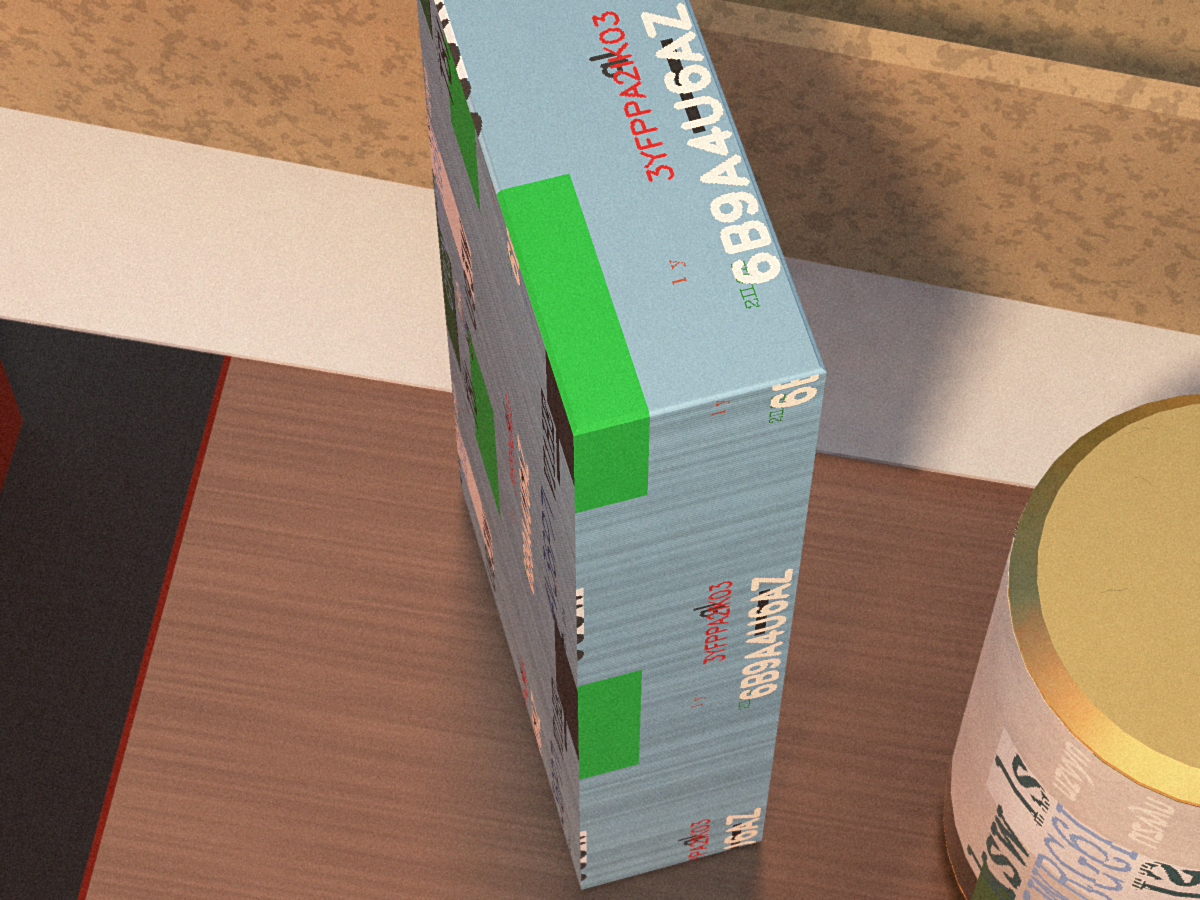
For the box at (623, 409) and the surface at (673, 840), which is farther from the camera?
the surface at (673, 840)

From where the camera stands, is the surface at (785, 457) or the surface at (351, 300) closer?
the surface at (785, 457)

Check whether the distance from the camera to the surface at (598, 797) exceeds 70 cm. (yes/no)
no

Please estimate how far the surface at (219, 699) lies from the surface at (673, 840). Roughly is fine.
approx. 10 cm

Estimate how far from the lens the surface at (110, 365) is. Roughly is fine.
approx. 152 cm

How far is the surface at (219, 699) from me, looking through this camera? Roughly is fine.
approx. 58 cm

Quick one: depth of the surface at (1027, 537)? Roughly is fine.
approx. 47 cm

